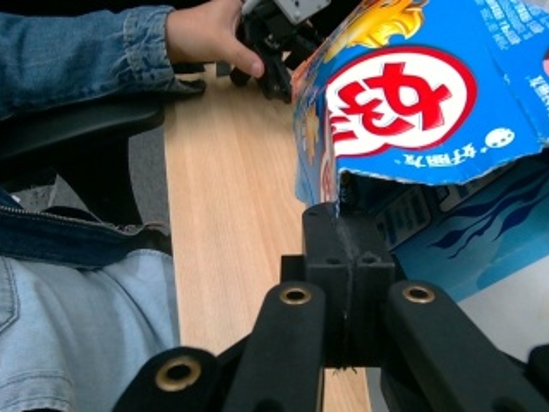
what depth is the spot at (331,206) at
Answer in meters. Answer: about 0.109 metres
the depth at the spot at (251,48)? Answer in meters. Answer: about 0.388 metres
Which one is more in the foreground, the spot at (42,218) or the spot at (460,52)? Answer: the spot at (460,52)
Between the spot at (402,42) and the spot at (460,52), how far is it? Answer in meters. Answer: about 0.021 metres
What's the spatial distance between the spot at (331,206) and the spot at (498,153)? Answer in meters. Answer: about 0.045 metres
